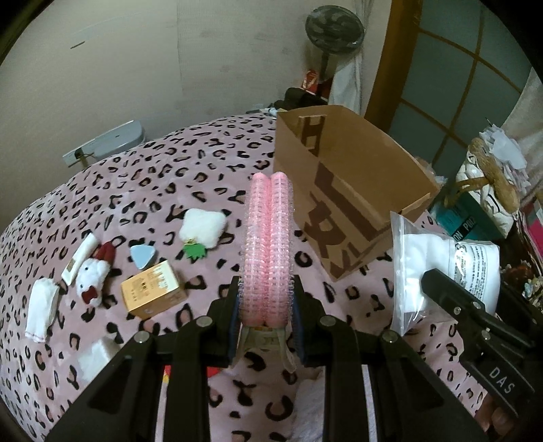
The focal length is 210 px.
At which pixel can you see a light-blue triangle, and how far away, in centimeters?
(143, 255), 28.2 centimeters

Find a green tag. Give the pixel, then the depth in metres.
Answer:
(195, 250), 0.303 metres

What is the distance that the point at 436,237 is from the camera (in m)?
0.111

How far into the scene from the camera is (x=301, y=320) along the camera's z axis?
0.262ft

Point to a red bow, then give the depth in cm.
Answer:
[93,275], 22.5 cm

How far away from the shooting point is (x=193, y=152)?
487mm

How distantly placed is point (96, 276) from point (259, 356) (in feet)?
0.848

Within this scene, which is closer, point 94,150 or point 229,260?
point 229,260

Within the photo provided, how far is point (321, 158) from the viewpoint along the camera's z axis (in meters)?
0.397

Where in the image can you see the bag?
(445,265)

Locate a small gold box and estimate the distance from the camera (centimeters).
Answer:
(153, 292), 22.6 centimeters

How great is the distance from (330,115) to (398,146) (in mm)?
136

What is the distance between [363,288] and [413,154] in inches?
49.97

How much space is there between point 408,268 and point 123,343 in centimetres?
34.0

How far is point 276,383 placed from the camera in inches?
8.39

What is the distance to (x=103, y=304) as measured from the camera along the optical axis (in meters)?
0.237

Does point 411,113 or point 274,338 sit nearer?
point 274,338

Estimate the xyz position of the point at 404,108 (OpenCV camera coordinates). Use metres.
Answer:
(0.896, -0.776, 0.976)

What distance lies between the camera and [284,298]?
9.3 cm

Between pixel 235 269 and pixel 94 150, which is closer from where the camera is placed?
pixel 235 269

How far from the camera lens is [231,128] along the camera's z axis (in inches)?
22.40

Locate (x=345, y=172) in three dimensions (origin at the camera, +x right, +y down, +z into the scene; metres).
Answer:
(0.158, -0.110, 0.385)
